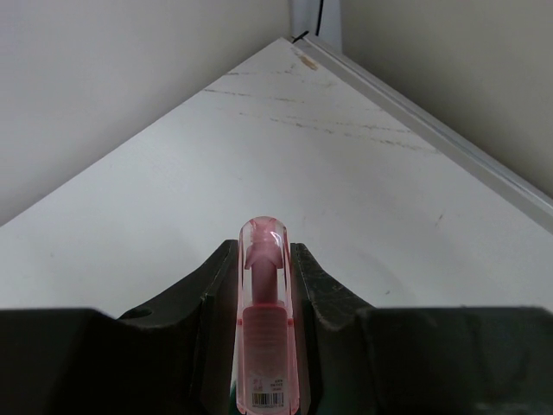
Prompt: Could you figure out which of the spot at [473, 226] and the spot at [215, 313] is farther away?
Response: The spot at [473, 226]

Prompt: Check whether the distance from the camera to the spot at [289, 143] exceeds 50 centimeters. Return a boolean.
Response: False

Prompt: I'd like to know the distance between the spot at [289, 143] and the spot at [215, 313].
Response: 30.1 centimeters

